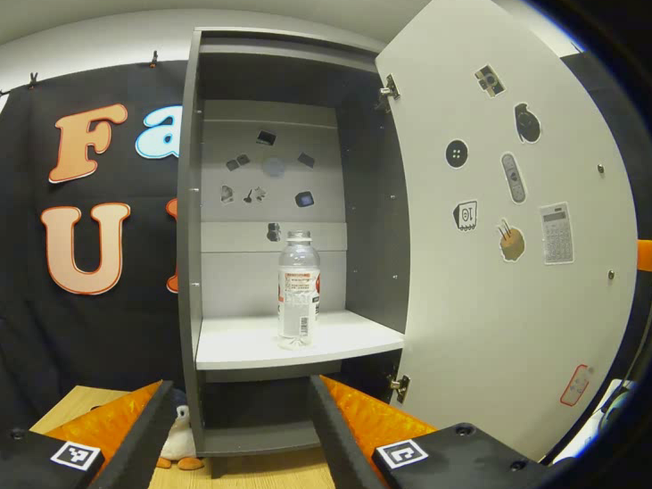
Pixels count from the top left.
Prompt: What distance is the small penguin toy @ <180, 445> from the camera at? Round it.
Response: About 15 inches

Prompt: In this picture, how far from the camera is the spot at <436, 302>? Round it.
Response: About 16 inches

Prompt: What depth would a depth sensor at the camera report for the grey cabinet @ <189, 286>? Round it.
Response: About 13 inches

Prompt: I want to know how far the spot at <306, 250> is from the small penguin toy @ <180, 445>. Round it.
Response: About 20 inches

Prompt: Which is nearer in depth, the spot at <289, 294> or the spot at <471, 178>?
Response: The spot at <471, 178>

